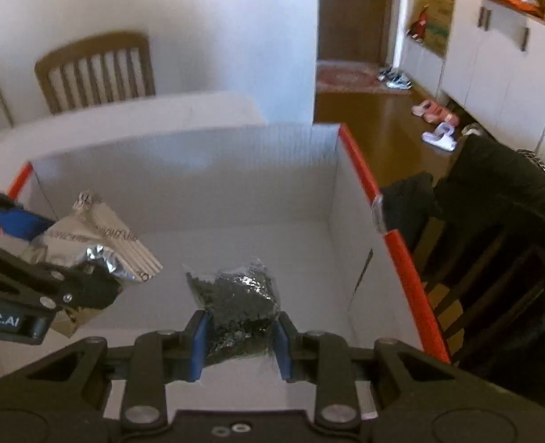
Query: Tell me which of the point at 283,334 and the wooden chair near 97,69 is more distant from the lens.
Result: The wooden chair near 97,69 is further away.
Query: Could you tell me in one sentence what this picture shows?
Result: A black gripper with blue pads reaches toward a small dark, shiny packet inside a white box with red edges, while another gripper holds a light-coloured packet on the left, with chairs and shoes in the room beyond.
Query: Camera distance of the dark-draped chair near 517,271 in millimeters?
Result: I'd estimate 405mm.
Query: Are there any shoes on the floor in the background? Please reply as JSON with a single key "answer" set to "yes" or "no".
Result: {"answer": "yes"}
